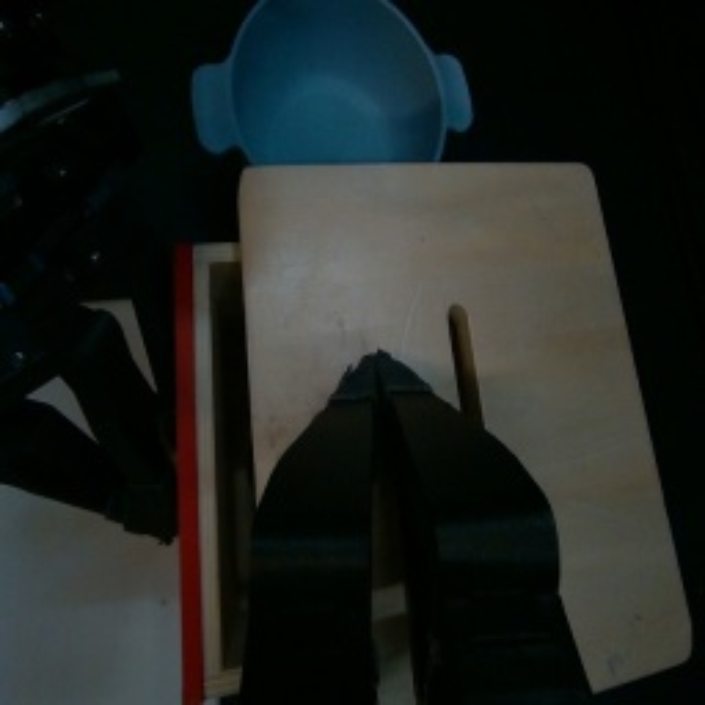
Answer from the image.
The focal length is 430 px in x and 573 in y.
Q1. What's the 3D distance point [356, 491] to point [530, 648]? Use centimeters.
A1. 3.4 centimeters

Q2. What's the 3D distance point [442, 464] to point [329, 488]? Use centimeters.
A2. 2.3 centimeters

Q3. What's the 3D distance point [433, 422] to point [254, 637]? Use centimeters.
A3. 5.1 centimeters

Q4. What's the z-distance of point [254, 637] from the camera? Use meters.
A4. 0.069 meters

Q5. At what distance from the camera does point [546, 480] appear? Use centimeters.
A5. 15.1 centimeters

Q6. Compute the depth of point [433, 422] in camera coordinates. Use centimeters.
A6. 10.0 centimeters

